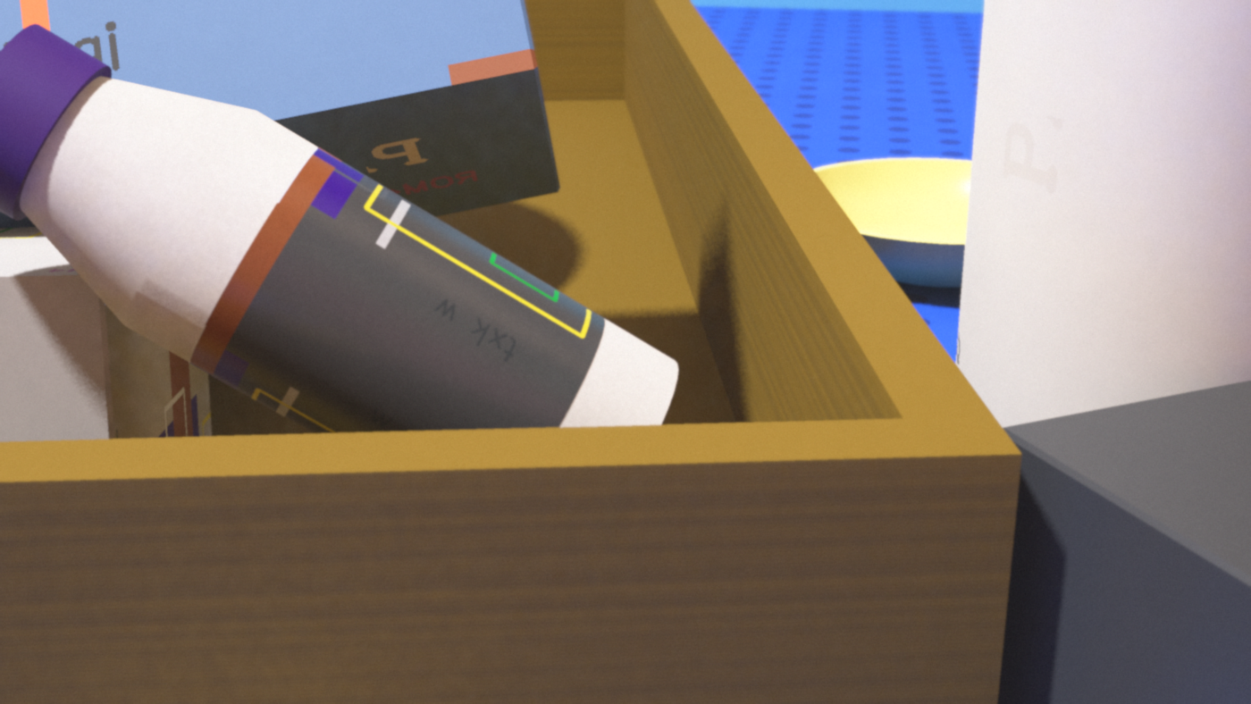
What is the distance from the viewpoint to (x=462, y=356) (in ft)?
0.856

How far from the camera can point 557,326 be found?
0.884ft

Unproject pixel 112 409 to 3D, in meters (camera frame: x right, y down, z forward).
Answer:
(-0.090, 0.010, 0.283)

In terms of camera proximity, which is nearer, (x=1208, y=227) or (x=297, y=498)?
(x=297, y=498)

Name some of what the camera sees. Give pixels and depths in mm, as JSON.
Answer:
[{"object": "bottle", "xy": [297, 265], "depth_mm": 256}]

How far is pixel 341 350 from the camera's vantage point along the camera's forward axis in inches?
10.18

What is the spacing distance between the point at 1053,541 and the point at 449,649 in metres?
0.090

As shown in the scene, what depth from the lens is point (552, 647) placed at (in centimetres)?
23.3

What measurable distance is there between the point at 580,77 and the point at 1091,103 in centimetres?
54.0

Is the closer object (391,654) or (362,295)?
(391,654)

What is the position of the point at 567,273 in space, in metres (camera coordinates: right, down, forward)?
(-0.019, -0.026, 0.538)

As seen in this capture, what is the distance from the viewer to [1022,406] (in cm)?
29.7

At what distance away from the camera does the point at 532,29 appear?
0.784 m

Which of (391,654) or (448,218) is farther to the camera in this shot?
(448,218)

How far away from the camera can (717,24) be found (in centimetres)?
103.2

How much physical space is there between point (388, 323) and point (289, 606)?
5.2cm

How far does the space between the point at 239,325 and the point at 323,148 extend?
0.314 ft

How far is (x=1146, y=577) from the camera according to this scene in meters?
0.220
